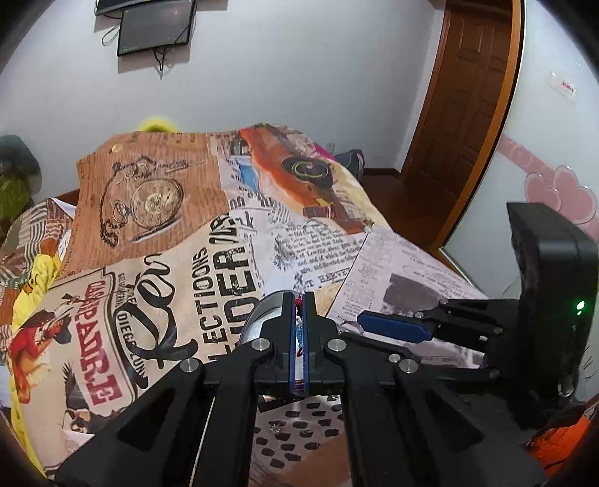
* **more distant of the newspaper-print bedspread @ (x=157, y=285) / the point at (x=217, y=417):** newspaper-print bedspread @ (x=157, y=285)
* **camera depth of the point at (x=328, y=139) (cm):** 158.5
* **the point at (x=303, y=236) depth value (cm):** 32.3
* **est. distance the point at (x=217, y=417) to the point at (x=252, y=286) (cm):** 20.7
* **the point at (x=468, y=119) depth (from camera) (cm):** 123.2
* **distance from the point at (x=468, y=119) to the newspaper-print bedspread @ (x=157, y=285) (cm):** 203.7
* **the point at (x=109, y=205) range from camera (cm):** 36.3
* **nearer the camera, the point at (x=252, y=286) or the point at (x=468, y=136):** point at (x=252, y=286)
